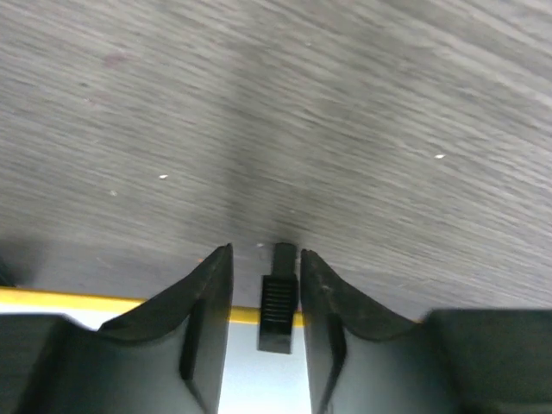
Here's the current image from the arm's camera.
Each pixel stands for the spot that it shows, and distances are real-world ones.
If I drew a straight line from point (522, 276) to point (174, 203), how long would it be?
15.1 cm
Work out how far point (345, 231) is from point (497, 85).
7.1 cm
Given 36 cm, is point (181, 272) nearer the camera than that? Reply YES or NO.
YES
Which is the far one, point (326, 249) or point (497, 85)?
point (326, 249)
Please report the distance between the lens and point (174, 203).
14.2 cm
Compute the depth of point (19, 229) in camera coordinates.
16.1 cm
